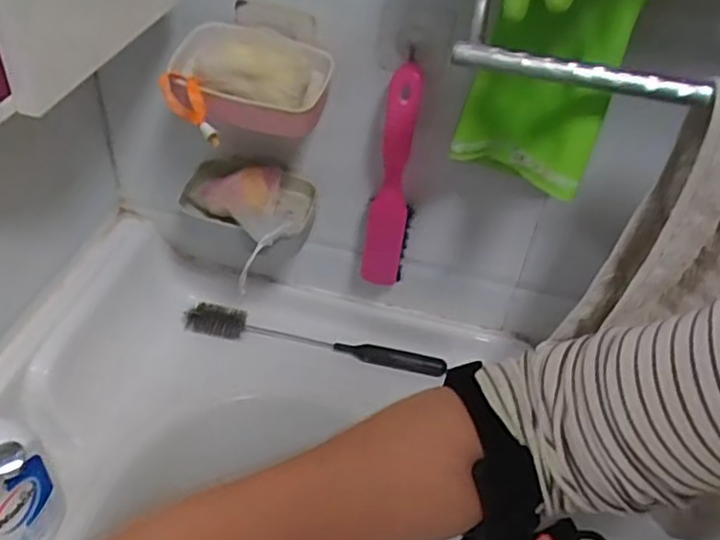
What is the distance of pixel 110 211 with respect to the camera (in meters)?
0.732

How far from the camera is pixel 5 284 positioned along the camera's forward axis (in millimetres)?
627

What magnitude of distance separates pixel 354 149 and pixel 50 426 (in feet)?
1.252

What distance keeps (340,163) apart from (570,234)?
0.794 ft

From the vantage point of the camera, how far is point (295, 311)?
746mm

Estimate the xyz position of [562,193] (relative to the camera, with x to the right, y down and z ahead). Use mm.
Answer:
(150, -57, 492)

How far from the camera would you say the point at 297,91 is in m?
0.516

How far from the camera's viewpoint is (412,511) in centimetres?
33.4

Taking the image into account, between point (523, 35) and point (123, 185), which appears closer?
point (523, 35)

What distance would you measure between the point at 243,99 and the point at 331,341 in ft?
1.017

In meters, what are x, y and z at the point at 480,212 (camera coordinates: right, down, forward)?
(0.121, -0.058, 0.665)

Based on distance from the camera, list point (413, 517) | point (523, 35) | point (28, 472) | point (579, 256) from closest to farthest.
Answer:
point (413, 517) → point (523, 35) → point (28, 472) → point (579, 256)

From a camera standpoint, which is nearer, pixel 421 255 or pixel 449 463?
pixel 449 463

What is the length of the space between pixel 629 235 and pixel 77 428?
0.513 metres

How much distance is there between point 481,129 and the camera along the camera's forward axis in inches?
20.46

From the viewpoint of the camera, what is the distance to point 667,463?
30.0cm

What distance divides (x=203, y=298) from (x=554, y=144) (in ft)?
1.428

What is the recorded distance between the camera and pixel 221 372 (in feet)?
2.293

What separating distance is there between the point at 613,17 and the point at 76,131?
1.662ft

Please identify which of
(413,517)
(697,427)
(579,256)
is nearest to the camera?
(697,427)

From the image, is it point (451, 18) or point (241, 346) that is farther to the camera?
point (241, 346)

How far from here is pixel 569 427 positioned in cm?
32.7

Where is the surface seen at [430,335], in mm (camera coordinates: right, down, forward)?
(78, 73, 741)
